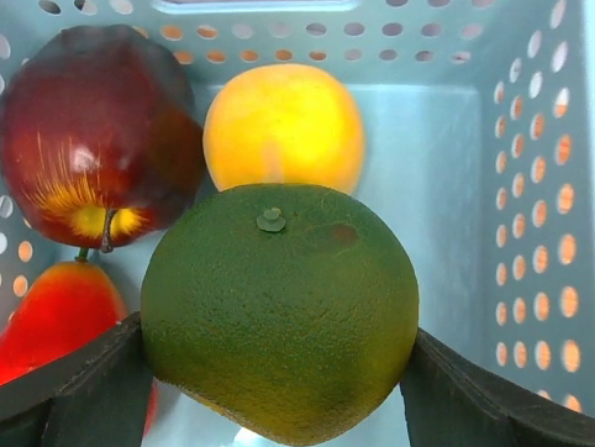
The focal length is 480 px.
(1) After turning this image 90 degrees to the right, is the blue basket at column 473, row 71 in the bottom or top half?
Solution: bottom
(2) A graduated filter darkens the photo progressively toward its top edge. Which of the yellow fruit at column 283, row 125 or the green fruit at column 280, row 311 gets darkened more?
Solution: the yellow fruit
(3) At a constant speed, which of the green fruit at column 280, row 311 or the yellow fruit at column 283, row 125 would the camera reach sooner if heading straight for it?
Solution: the green fruit
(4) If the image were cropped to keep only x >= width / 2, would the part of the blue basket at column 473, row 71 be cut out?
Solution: no
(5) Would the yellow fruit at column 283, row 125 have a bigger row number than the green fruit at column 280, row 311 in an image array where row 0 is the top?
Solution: no
